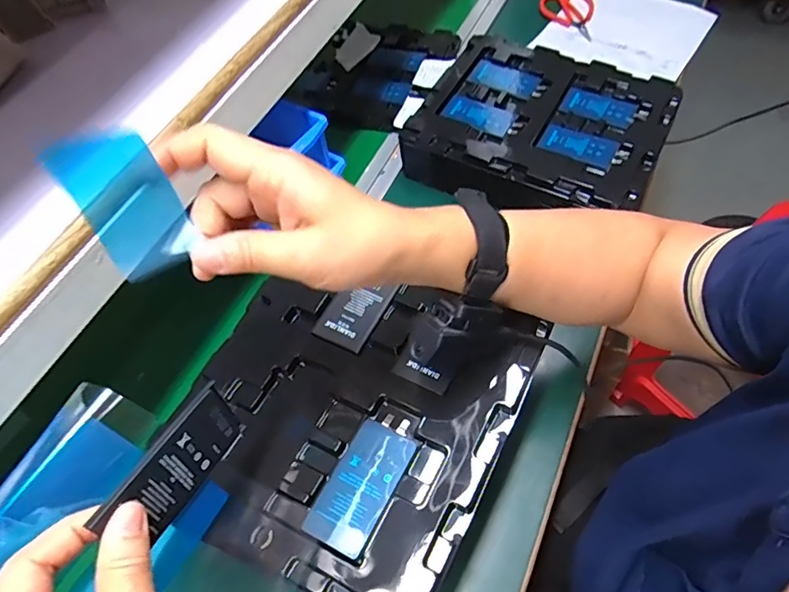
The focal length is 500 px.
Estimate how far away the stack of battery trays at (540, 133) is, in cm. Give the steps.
Edge pixels: (407, 120), (648, 186)
Physical span ≈ 31.2 cm
Span in the image = √((648 − 407)² + (186 − 120)²) = 250 px
Depth = focal length × physical span / span in the image = 500 × 31.2 / 250 = 62.4 cm
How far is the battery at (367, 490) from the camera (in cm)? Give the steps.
Edge pixels: (390, 429), (328, 547)
Physical span ≈ 8.9 cm
Span in the image = √((390 − 328)² + (547 − 429)²) = 133 px
Depth = focal length × physical span / span in the image = 500 × 8.9 / 133 = 33.5 cm
